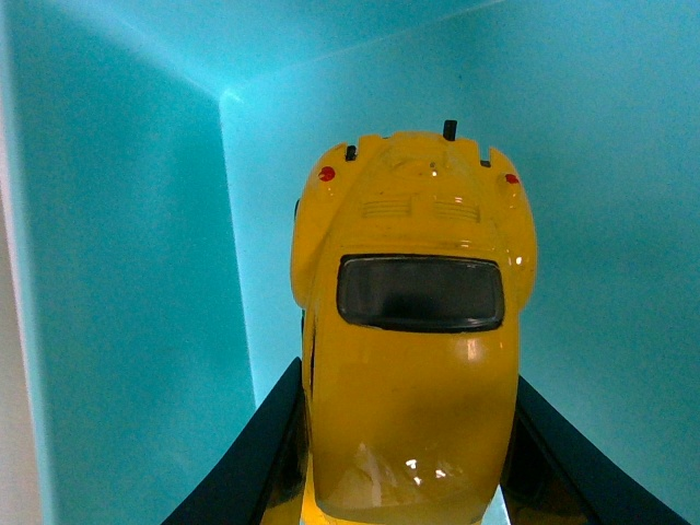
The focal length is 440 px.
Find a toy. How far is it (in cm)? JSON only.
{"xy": [409, 328], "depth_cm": 6.6}
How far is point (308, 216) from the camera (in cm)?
7.5
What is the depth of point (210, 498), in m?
0.060
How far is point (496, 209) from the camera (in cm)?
7.4
